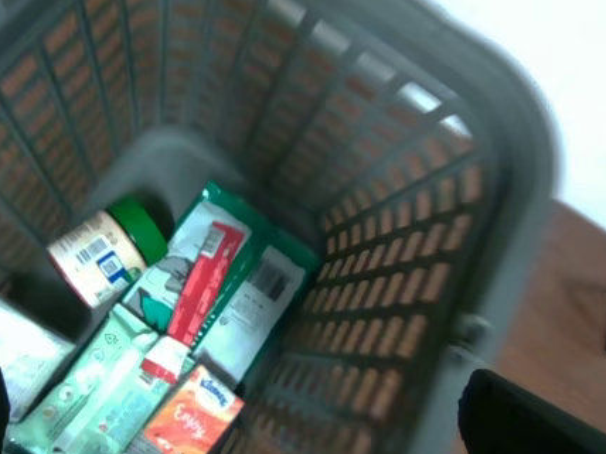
TCP lateral offset to the barcode at x=268, y=279 (cm; positive means right) = 2.9
finger-to-pale green packet at x=123, y=341 gap (cm) = 32.6
the barcode at x=268, y=279 along-axis offset from fingertips (cm) = 31.4
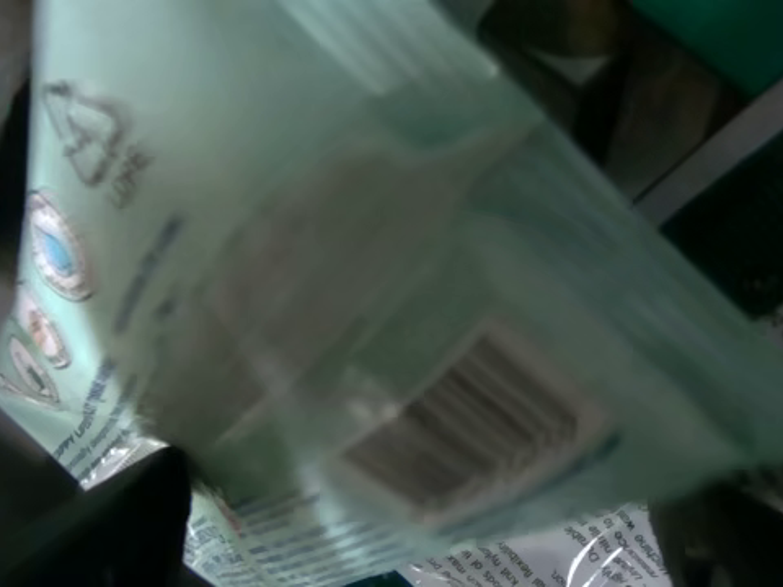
TCP lateral offset to the pale green packet at x=353, y=294 (cm; count right as positive) = -0.8
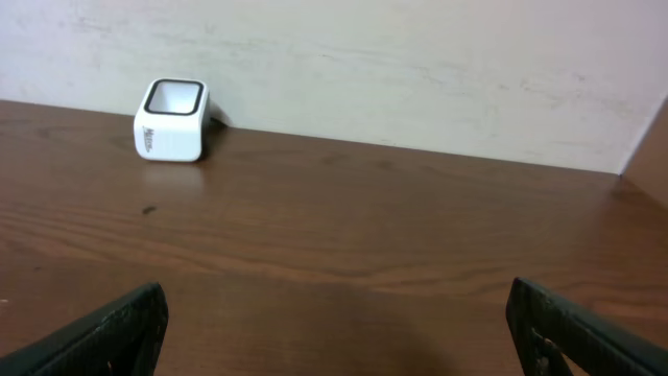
TCP lateral offset to the small white box at x=172, y=118 (cm; use signs: + is right) = -21.7
